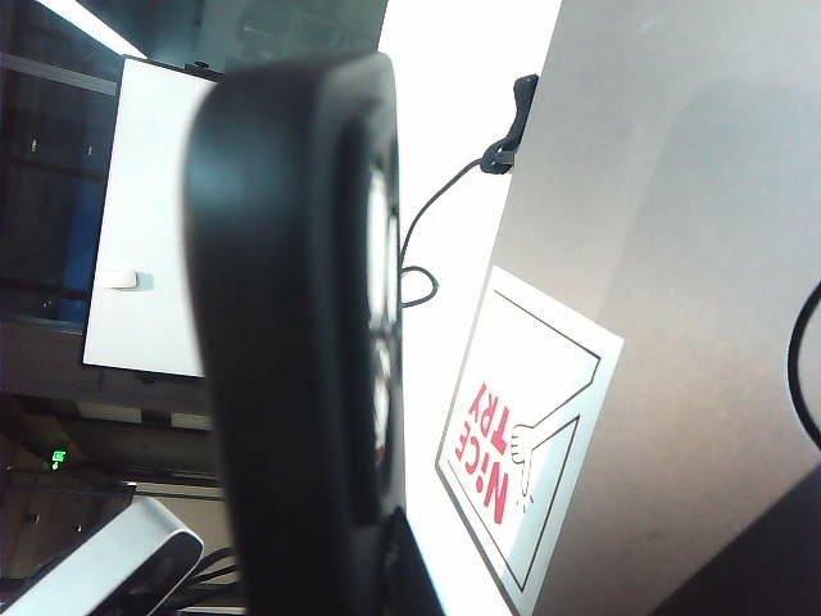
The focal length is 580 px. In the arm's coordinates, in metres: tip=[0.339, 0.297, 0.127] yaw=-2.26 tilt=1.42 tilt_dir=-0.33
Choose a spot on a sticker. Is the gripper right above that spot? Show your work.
Sticker: pixel (540, 362)
Where the gripper would land: (704, 580)
Offset right in the image ~ -0.042 m
Offset up in the image ~ 0.073 m
Image right, in the arm's axes = (cos(yaw), sin(yaw)) = (cos(-2.26), sin(-2.26)) = (-0.636, -0.772)
Image up, in the arm's axes = (-sin(yaw), cos(yaw)) = (0.772, -0.636)
Move = offset right * image right + offset up * image up = -0.042 * (-0.636, -0.772) + 0.073 * (0.772, -0.636) = (0.083, -0.014) m
Target = tip + move = (0.339, 0.297) + (0.083, -0.014) = (0.422, 0.283) m
Length of the move = sqrt(0.083**2 + (-0.014)**2) = 0.084 m
Lined up (within 0.02 m)? 0.084 >= 0.02, so no
